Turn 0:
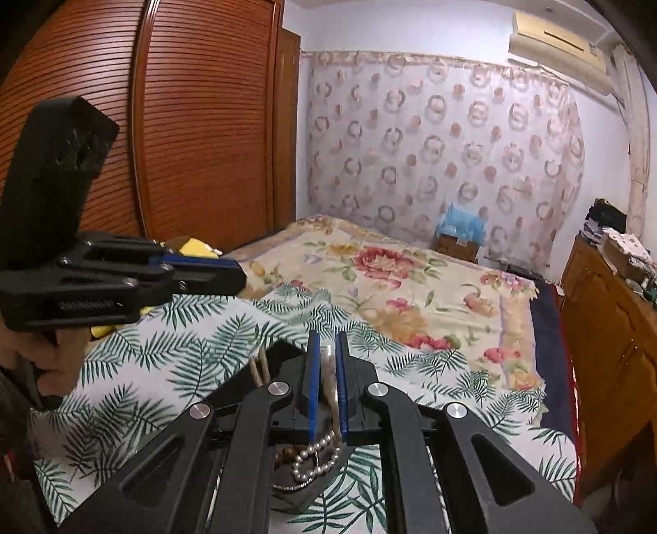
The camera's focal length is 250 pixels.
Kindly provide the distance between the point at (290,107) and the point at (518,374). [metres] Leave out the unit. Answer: 2.24
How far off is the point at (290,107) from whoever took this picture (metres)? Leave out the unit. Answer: 1.73
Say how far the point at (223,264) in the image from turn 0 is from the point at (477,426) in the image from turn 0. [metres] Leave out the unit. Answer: 0.15
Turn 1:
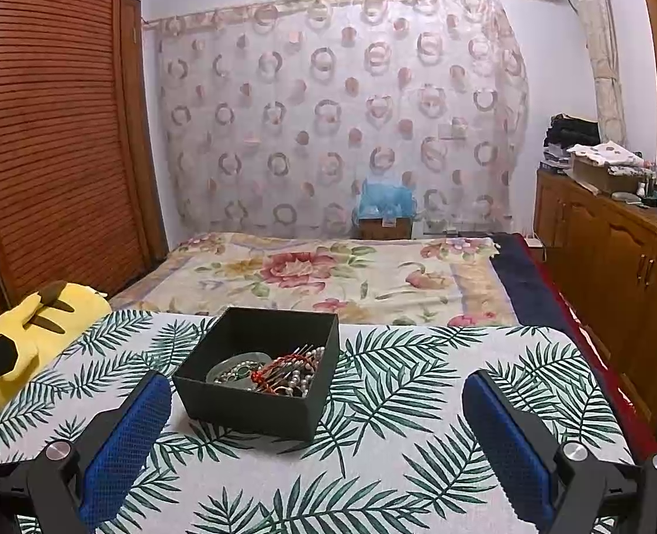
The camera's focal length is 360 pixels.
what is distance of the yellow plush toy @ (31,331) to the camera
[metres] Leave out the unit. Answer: 0.57
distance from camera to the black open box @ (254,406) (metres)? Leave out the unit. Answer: 0.28
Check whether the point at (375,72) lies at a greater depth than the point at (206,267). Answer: Yes.
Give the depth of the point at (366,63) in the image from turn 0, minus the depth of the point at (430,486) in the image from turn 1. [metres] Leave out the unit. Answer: 1.23
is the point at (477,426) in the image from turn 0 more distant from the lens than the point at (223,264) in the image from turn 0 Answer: No.
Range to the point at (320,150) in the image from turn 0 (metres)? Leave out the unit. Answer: 2.02
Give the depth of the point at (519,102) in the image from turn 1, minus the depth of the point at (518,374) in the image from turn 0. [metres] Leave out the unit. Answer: 1.22
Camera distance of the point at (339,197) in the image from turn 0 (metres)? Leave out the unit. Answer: 2.15
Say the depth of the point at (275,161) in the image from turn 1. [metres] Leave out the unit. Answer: 2.15
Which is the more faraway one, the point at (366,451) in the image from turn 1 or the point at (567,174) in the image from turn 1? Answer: point at (567,174) in the image from turn 1
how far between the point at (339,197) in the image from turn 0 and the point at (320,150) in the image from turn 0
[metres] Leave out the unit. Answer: 0.46
